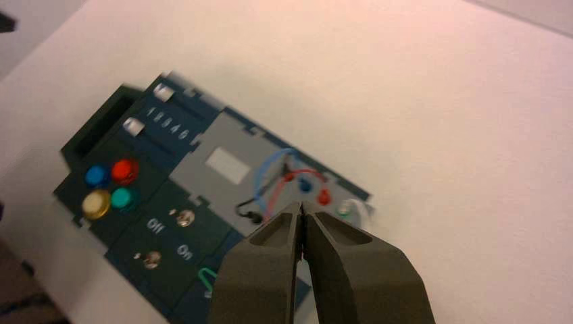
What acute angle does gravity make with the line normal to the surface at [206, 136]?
1 degree
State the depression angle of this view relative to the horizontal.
70 degrees
